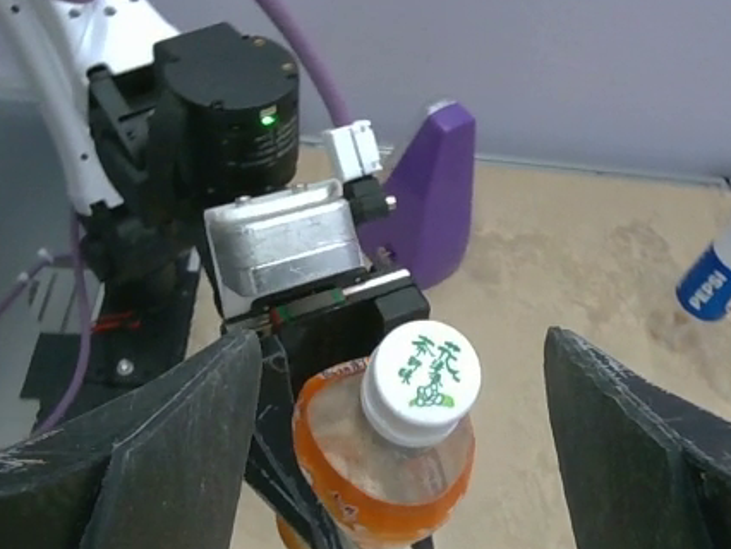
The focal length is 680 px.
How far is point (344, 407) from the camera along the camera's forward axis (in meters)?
0.215

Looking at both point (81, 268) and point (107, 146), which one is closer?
point (107, 146)

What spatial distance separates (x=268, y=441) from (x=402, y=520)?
7.1 centimetres

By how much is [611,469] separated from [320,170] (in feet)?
2.404

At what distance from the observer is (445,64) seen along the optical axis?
794 mm

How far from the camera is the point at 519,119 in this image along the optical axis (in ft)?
2.822

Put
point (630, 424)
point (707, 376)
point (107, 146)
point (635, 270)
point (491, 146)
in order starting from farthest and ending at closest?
point (491, 146) > point (635, 270) > point (707, 376) > point (107, 146) > point (630, 424)

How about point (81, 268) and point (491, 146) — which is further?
point (491, 146)

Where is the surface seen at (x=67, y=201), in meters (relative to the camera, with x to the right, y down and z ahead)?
(-0.311, -0.077, 0.723)

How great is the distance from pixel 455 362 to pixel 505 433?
1.550 ft

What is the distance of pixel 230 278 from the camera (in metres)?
0.220

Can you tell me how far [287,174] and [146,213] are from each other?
3.47 inches

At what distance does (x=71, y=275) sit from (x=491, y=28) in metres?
0.518

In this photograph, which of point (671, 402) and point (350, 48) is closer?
point (671, 402)

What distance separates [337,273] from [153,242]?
1.190 ft

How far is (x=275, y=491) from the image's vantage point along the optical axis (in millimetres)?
289

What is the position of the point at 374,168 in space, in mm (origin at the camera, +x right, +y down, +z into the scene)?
(3, -37, 235)

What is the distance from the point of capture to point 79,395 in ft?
1.946

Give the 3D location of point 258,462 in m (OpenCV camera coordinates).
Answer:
(-0.044, 0.078, 0.284)

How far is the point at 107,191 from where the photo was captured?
52.7 centimetres

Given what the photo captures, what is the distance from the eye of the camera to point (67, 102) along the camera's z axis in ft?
1.617

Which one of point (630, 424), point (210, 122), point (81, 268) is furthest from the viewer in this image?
point (81, 268)

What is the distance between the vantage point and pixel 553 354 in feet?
0.441
